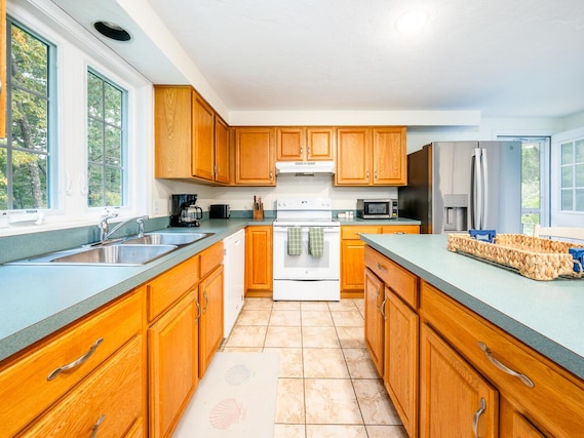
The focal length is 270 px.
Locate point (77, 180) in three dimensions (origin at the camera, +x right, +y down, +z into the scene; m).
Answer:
(-1.20, -0.22, 1.52)

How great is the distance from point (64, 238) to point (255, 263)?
6.23 feet

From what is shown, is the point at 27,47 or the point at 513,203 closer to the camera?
the point at 27,47

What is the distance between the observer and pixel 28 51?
1298 mm

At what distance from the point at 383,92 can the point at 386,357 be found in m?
2.49

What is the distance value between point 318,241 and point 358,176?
40.8 inches

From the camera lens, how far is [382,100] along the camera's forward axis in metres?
3.00

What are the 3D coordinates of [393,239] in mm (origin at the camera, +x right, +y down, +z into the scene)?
(607, 122, 1621)

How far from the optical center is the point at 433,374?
0.95 meters

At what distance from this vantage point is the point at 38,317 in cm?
58

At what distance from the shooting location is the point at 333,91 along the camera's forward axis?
2.78m

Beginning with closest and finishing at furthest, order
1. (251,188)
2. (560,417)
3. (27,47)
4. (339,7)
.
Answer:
(560,417) < (27,47) < (339,7) < (251,188)

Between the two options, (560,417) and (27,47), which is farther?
(27,47)

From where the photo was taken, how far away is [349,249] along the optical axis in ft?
10.0

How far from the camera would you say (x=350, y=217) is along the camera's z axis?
3.58 meters

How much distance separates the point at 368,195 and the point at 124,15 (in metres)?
3.07

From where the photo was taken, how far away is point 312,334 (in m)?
2.27

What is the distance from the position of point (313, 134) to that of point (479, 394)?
3.03 meters

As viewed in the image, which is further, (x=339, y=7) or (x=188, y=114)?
(x=188, y=114)

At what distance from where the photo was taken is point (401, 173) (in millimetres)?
3348

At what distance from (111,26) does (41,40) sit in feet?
1.09

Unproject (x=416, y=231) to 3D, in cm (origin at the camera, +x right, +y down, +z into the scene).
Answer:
(141, 14, 307)

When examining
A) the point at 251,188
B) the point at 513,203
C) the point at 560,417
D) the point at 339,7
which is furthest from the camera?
the point at 251,188
